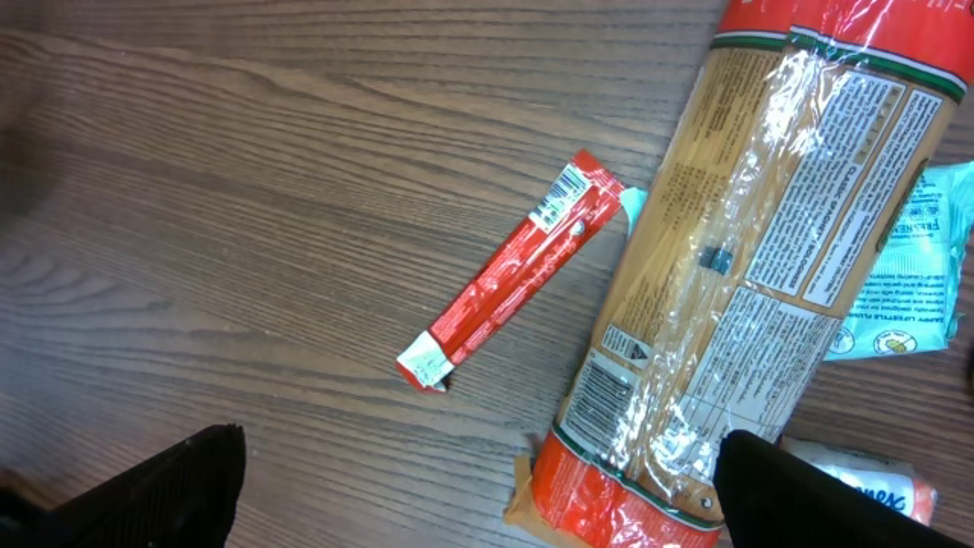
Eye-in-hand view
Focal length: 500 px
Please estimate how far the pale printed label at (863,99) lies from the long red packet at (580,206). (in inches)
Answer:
4.5 inches
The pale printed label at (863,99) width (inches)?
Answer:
0.7 inches
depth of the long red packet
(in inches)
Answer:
9.4 inches
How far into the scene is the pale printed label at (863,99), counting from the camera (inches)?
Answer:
6.2 inches
